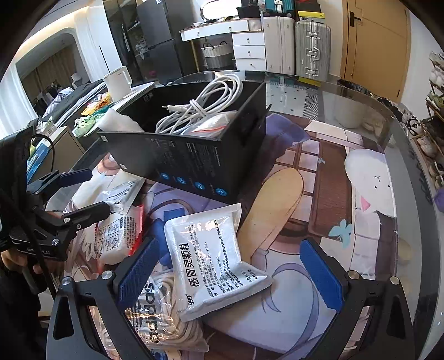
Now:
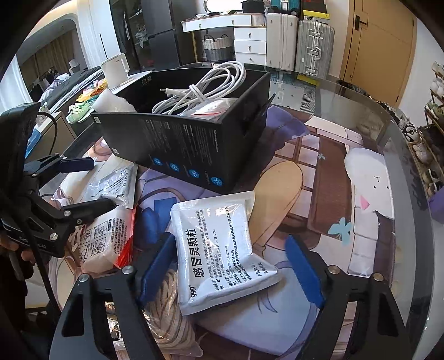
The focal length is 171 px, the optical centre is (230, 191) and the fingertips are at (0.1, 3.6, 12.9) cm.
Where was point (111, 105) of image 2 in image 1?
[116, 124]
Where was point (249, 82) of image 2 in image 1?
[245, 94]
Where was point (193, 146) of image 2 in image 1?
[196, 162]
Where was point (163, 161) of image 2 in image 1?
[170, 175]
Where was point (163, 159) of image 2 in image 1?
[170, 174]
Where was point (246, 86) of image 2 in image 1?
[243, 99]
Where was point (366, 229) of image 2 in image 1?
[367, 229]
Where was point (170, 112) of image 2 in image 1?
[173, 127]
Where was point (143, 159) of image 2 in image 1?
[150, 173]
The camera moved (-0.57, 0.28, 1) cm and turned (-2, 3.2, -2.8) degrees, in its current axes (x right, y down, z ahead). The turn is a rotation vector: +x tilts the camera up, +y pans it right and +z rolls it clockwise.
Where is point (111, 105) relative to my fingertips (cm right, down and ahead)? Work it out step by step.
Same point in image 1: (116, 124)
Lens distortion: too large to triangulate
Estimated depth ~ 12.9 cm
Right of the camera ~ -12.4 cm
Down from the camera ~ -9.1 cm
From the fingertips = (right, down, depth) - fingertips = (-12.4, -9.1, 12.9) - (0.1, 3.6, 12.9) = (-12.5, -12.7, 0.0) cm
Is that point where the fingertips would close? no
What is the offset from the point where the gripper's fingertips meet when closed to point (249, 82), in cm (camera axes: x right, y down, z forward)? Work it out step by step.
Same point in image 1: (245, 94)
Lens distortion: too large to triangulate
Estimated depth ~ 16.0 cm
Right of the camera ~ 2.1 cm
Down from the camera ~ -12.2 cm
From the fingertips = (right, down, depth) - fingertips = (2.1, -12.2, 16.0) - (0.1, 3.6, 12.9) = (2.0, -15.8, 3.1) cm
Is that point where the fingertips would close? no
